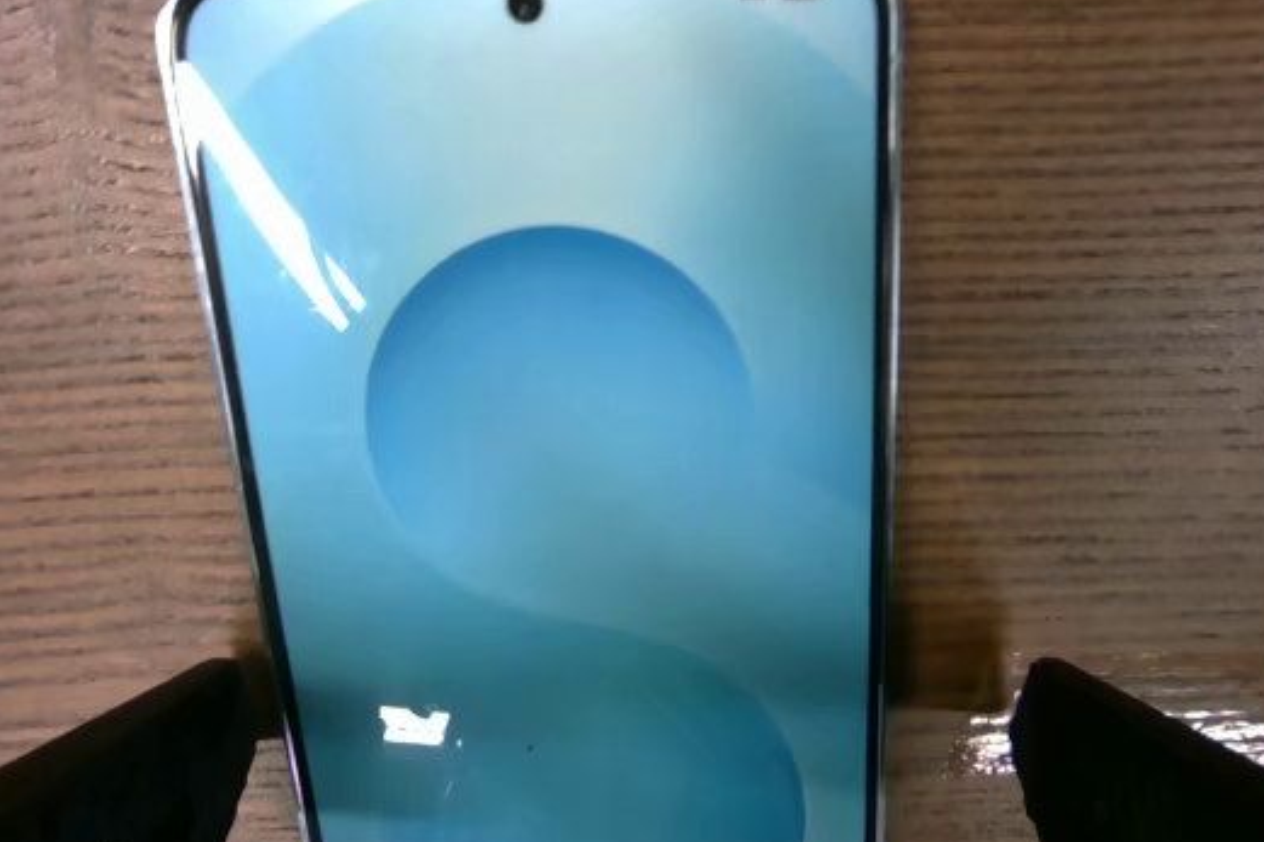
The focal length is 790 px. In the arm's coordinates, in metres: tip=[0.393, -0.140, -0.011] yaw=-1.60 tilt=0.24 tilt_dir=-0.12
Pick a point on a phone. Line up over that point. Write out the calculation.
Phone: at (544, 207)
Spot straight below the gripper: (632, 699)
Error right in the image ≈ -0.010 m
Error up in the image ≈ 0.058 m
Image right, in the arm's axes = (cos(yaw), sin(yaw)) = (cos(-1.60), sin(-1.60)) = (-0.029, -1.000)
Image up, in the arm's axes = (-sin(yaw), cos(yaw)) = (1.000, -0.029)
Move = error right · image right + error up · image up = -0.010 · (-0.029, -1.000) + 0.058 · (1.000, -0.029) = (0.058, 0.008) m
Goal = tip + move = (0.393, -0.140) + (0.058, 0.008) = (0.451, -0.132) m
Distance to move = √(0.058² + 0.008²) = 0.059 m
Lined up before moving (within 0.02 m)? 0.059 ≥ 0.02, so no
